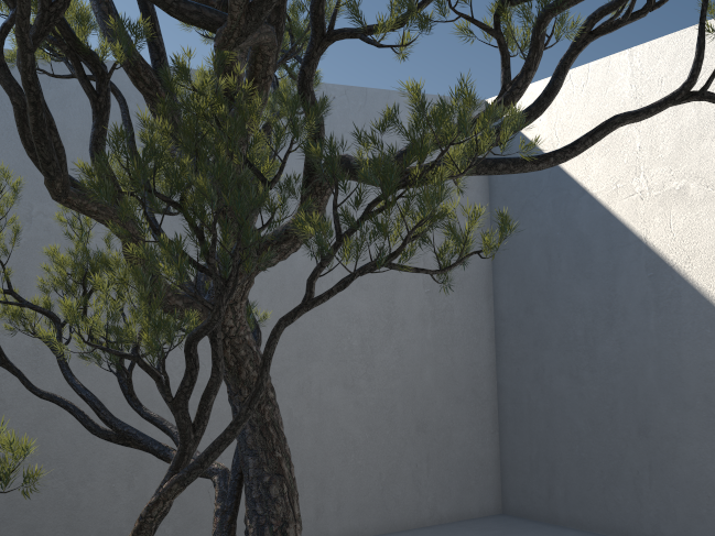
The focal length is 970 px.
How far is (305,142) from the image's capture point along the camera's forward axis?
5.79 feet

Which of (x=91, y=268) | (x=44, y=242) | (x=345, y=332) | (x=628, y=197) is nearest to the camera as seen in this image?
(x=91, y=268)

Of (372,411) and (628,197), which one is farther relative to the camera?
(372,411)

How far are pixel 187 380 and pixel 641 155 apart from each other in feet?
13.6

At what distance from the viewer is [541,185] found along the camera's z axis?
6116 mm

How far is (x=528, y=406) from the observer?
6197 mm

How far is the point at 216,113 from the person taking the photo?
1785mm

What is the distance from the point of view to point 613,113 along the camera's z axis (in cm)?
562

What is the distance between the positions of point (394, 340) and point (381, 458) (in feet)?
2.42

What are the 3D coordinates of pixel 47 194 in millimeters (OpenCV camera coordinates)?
(-1584, -375, 5020)

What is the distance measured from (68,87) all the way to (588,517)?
3811 millimetres

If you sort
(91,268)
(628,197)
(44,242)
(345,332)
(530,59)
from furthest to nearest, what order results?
(345,332)
(628,197)
(44,242)
(91,268)
(530,59)

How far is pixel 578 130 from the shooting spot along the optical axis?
19.2 feet

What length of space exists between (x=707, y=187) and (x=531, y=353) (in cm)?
162

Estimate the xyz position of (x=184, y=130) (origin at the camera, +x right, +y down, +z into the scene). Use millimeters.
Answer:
(-314, -249, 1796)

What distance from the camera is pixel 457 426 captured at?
627 cm

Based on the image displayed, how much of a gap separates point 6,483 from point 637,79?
483 cm

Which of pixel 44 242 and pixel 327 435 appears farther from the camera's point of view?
pixel 327 435

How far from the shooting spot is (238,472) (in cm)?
243

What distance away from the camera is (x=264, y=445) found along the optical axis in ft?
7.75

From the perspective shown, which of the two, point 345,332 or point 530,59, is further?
point 345,332

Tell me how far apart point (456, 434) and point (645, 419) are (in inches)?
51.8

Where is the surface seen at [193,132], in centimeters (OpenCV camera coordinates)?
(-30, -25, 180)
